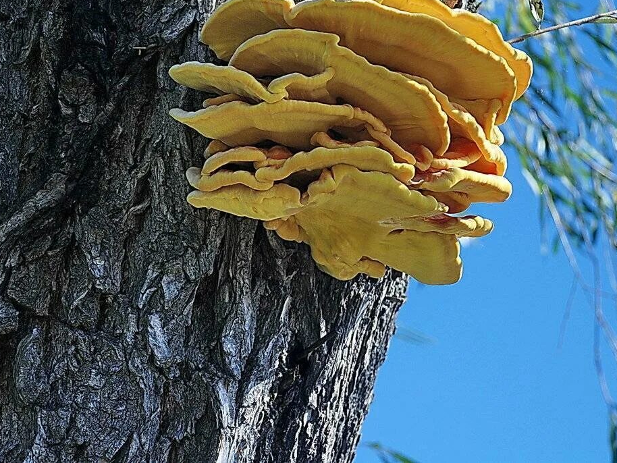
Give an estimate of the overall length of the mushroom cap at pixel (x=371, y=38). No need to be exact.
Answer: Around 27cm.
